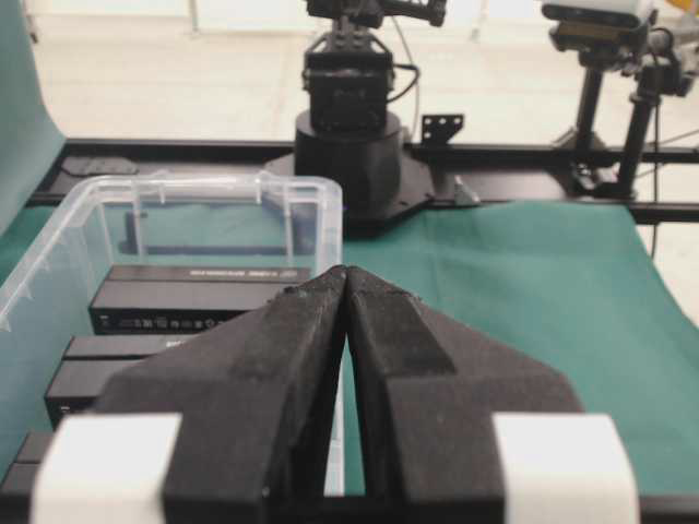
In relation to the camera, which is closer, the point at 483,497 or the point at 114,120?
the point at 483,497

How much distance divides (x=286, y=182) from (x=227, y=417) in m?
0.434

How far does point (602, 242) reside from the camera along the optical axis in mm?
743

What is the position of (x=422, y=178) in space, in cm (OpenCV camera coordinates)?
(10.0, -9.4, 83.1)

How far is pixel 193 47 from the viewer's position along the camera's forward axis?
3518 millimetres

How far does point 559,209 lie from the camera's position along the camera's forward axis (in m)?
0.769

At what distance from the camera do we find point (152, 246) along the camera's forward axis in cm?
52.8

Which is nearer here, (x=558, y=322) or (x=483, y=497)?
(x=483, y=497)

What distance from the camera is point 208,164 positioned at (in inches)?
34.61

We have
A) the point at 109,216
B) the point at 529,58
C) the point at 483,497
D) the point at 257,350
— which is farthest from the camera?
the point at 529,58

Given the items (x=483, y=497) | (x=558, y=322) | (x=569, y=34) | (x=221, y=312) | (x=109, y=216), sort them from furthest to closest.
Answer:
(x=558, y=322), (x=569, y=34), (x=109, y=216), (x=221, y=312), (x=483, y=497)

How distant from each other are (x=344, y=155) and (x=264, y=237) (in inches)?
8.70

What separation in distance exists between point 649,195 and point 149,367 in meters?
0.892

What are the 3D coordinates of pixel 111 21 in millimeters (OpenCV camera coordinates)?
(-1282, -1336, 3927)

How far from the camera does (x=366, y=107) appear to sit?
73.5 cm

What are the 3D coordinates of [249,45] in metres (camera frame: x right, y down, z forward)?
(-0.455, -1.087, 3.566)

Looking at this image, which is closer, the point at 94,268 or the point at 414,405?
the point at 414,405

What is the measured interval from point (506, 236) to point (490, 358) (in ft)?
2.194

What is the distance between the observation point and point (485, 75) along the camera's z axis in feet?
10.555

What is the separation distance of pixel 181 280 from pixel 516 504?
426mm

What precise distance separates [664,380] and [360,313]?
535 millimetres

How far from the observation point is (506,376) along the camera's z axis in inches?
3.54

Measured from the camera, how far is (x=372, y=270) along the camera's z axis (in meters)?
0.707
